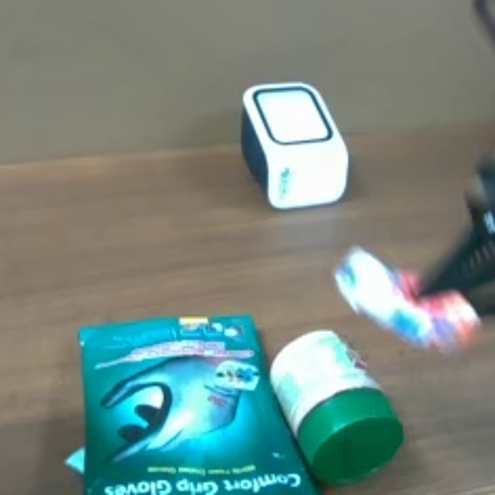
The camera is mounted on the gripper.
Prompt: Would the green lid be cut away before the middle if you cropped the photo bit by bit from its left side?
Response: No

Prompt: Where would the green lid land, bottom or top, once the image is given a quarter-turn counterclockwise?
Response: Top

